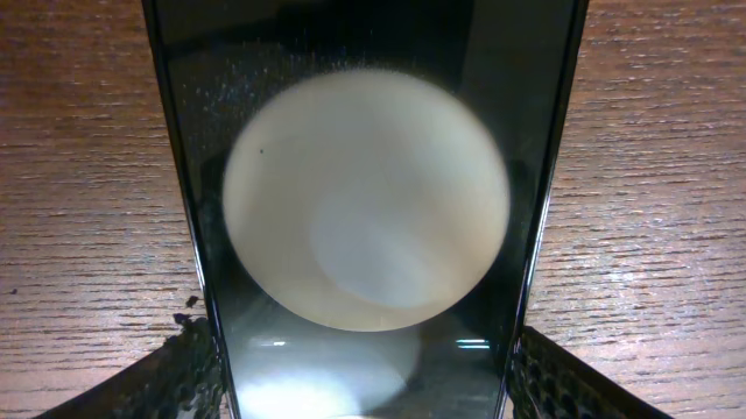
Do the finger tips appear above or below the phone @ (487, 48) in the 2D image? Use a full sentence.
In the 2D image, the finger tips are below the phone @ (487, 48).

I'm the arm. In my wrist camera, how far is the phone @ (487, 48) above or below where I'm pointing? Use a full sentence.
From the hand camera's perspective, the phone is offset from the gripper centerline by 6.9 centimetres up.

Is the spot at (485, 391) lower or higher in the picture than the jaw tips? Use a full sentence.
The spot at (485, 391) is lower in the picture.

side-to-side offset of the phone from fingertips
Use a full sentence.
The arm's lateral step to align the jaws with the phone is 2.0 centimetres to the right.

